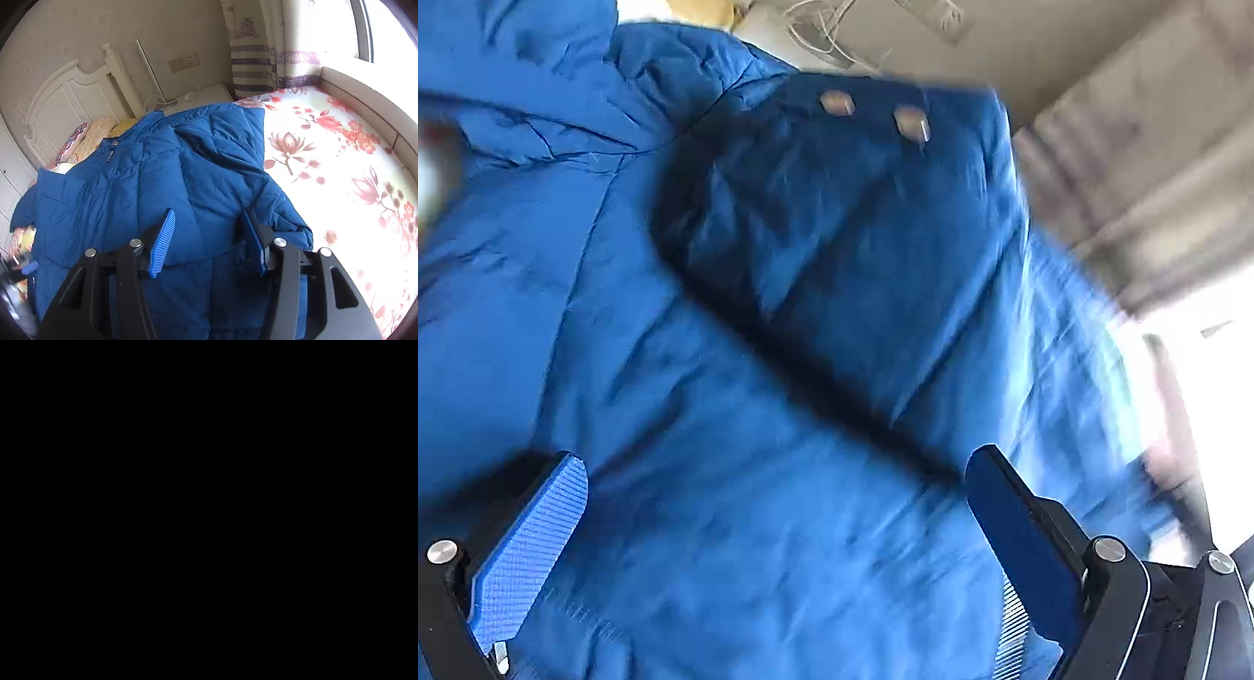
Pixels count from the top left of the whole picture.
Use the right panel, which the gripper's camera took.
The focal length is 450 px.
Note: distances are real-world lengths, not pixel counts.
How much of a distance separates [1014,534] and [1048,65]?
1.148 meters

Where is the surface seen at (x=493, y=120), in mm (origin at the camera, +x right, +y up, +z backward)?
(-109, 72, -104)

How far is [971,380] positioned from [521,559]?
0.494 feet

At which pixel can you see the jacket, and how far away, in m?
[747, 430], 0.129 m

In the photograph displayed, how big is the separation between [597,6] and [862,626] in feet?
0.829

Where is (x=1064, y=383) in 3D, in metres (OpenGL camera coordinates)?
(0.157, -0.029, -0.283)

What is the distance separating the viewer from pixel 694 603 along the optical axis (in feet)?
0.315

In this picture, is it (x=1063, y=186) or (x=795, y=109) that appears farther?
(x=1063, y=186)

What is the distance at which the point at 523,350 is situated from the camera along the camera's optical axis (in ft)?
0.312

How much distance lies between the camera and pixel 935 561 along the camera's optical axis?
0.482 ft

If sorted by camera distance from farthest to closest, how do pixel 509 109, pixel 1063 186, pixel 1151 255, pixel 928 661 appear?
1. pixel 1063 186
2. pixel 1151 255
3. pixel 928 661
4. pixel 509 109

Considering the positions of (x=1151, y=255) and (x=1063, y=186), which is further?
(x=1063, y=186)

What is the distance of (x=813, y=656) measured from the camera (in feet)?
0.343

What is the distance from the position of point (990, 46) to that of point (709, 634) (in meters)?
1.131

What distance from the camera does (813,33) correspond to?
31.13 inches

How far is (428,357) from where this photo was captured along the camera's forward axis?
7.7 cm

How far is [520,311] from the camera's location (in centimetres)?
9.8

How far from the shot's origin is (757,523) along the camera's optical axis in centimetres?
11.7
